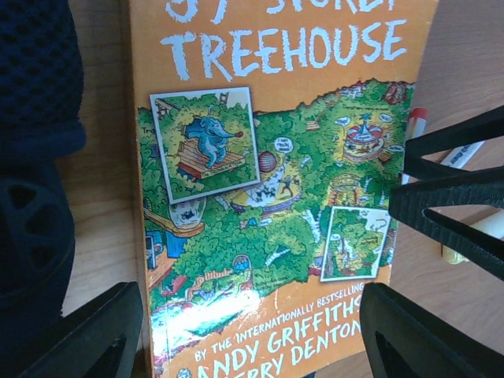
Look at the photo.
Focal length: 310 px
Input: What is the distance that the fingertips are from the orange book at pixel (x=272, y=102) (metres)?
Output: 0.076
